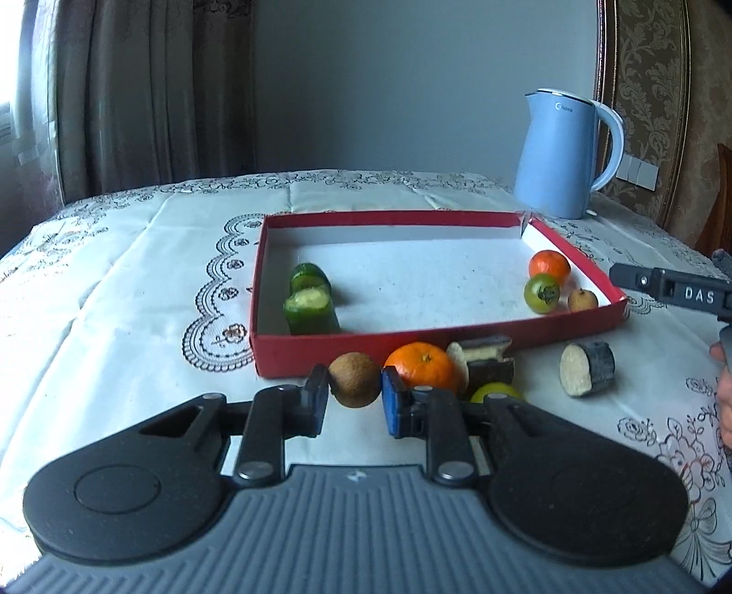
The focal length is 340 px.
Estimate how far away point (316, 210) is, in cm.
44.3
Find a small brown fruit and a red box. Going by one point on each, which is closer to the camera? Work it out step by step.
Small brown fruit: pixel (355, 379), depth ≈ 13.4 cm
Red box: pixel (442, 338), depth ≈ 19.3 cm
Depths: 13.4 < 19.3
Closer: small brown fruit
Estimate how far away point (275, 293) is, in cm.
26.9
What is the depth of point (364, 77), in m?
1.03
